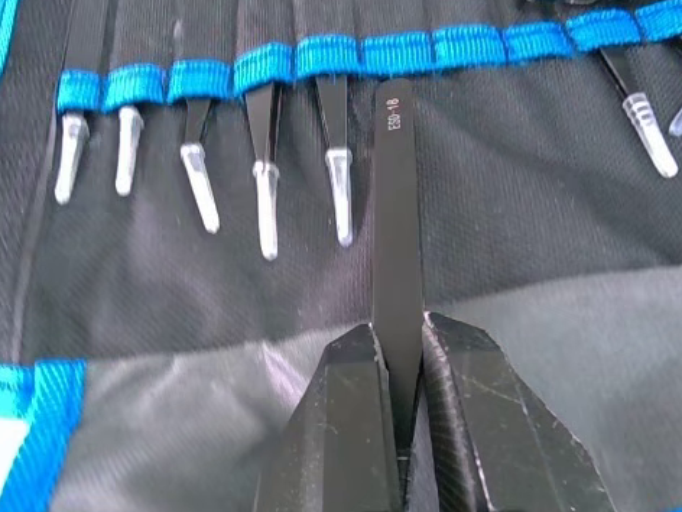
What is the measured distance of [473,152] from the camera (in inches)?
5.34

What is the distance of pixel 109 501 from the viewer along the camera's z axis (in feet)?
0.33

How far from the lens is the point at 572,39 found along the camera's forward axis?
0.15 m

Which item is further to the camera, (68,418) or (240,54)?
(240,54)

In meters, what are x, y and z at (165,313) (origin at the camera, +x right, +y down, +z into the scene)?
(-0.037, 0.012, 0.121)

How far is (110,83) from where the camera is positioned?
0.510 ft

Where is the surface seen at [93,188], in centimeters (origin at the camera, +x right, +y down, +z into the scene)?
(-6.1, -1.6, 14.0)

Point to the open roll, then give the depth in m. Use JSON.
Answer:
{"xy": [174, 268], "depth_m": 0.126}

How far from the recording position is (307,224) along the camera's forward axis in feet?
0.43

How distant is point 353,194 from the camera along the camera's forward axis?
0.13 metres

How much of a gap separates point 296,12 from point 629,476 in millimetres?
140

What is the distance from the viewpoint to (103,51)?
6.33 inches

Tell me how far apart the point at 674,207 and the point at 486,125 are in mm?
46

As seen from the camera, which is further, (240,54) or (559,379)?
(240,54)

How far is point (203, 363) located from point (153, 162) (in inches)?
2.24

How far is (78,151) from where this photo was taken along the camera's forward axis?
145 millimetres

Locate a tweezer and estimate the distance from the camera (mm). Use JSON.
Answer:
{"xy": [393, 210], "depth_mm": 110}

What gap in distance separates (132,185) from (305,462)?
0.327ft

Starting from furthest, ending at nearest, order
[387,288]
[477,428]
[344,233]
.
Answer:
1. [344,233]
2. [387,288]
3. [477,428]
